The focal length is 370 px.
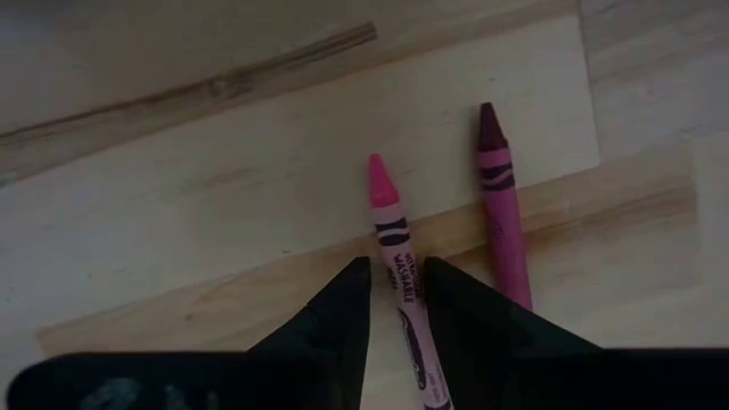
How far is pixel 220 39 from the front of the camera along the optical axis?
0.297 ft

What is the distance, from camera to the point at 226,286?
0.355 ft

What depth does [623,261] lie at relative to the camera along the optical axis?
0.348 ft

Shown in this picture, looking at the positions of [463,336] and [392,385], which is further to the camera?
[392,385]

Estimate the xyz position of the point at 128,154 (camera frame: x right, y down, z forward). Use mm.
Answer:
(-64, -14, 98)

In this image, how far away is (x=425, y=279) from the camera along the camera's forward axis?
10.0 cm

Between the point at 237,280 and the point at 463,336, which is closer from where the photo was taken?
the point at 463,336

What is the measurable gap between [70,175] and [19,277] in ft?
0.121

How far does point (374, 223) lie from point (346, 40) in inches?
1.86

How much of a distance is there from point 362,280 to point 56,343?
102 millimetres

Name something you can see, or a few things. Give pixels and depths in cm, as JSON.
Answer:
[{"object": "thin bright pink crayon", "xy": [394, 262], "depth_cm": 10.1}, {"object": "darker magenta crayon", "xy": [501, 210], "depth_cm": 9.7}]

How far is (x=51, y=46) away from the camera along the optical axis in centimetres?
9.1

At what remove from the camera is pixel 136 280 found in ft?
0.353

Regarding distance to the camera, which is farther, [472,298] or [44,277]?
[44,277]

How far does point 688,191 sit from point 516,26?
6.7cm

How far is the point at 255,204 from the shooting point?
0.102 m

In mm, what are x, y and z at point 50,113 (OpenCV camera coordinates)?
(-82, -25, 95)

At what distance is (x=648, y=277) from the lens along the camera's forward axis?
0.107 metres
